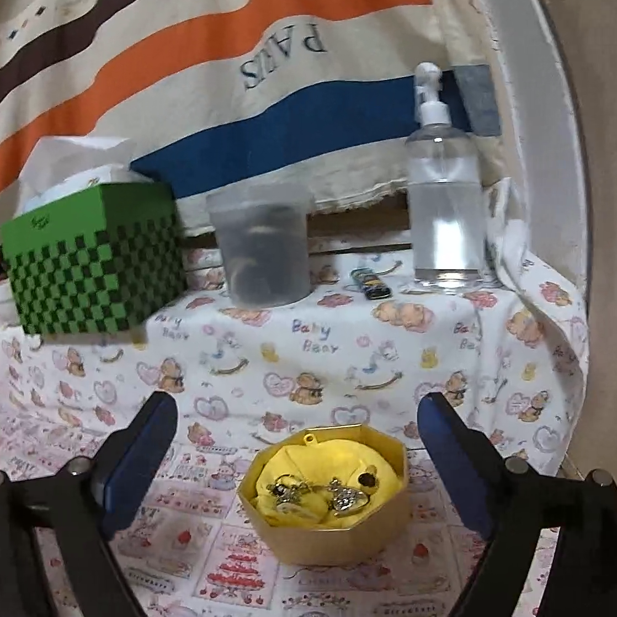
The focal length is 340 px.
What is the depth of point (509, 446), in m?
0.274
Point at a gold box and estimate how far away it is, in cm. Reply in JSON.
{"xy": [302, 547], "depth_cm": 16.9}
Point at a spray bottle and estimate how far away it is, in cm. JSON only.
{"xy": [446, 205], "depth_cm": 27.2}
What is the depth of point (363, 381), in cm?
26.8
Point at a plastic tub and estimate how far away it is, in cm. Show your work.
Position in the image: (259, 223)
Edge pixels: (220, 249), (307, 243)
Size in the image = √((307 - 220)² + (249 - 243)²) = 87 px
True size ≈ 7.6 cm
Distance from the camera = focal length · true size / size in the image = 340 · 7.6 / 87 = 29.7 cm
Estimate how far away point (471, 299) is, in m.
0.246
